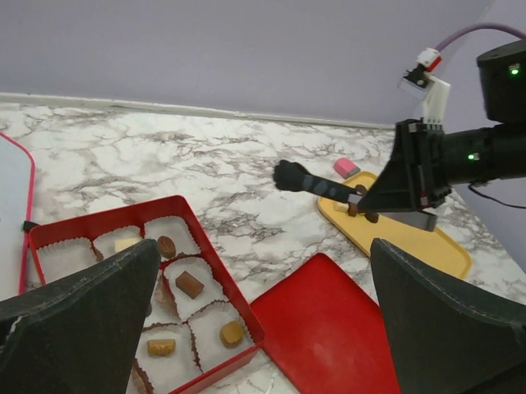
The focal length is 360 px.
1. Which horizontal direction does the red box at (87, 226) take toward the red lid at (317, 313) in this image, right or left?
right
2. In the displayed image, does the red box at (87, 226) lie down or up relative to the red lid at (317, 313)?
up
